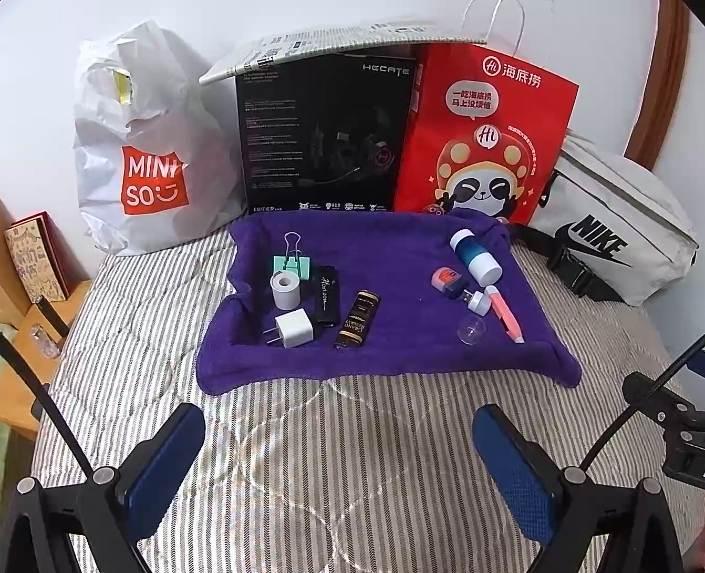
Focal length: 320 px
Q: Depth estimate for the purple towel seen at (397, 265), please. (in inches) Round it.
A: 16 inches
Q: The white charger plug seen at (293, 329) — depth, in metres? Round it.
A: 0.29 metres
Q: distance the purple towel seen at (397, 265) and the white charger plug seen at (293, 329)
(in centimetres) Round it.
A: 17 centimetres
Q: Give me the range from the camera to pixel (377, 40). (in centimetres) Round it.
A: 23 centimetres
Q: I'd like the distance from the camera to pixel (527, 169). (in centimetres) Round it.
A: 40 centimetres
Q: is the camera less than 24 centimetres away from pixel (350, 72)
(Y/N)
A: N
